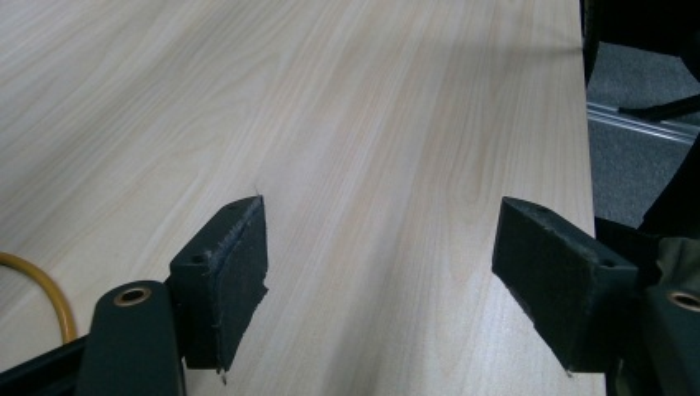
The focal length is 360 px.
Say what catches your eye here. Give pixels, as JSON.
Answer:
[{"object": "gold ring", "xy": [42, 289]}]

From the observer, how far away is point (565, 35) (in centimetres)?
31.3

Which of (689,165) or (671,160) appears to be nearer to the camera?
(689,165)

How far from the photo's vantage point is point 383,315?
0.562 feet

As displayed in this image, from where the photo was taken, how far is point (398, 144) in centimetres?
23.4

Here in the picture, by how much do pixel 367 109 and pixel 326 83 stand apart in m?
0.04

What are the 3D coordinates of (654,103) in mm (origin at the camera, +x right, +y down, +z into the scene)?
(1118, -350, 1305)

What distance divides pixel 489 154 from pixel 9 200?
286 mm

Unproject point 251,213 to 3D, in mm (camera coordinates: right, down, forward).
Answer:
(-25, 4, 90)

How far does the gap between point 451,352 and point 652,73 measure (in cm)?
178.3

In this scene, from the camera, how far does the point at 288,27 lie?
0.31 m

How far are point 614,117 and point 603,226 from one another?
3.591 ft

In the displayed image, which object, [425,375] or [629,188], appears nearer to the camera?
[425,375]

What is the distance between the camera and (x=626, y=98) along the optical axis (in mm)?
1314

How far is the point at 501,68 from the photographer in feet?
0.93

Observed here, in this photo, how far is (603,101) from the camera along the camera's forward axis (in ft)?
4.26

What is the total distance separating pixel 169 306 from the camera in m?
0.07

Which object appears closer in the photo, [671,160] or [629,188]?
[629,188]
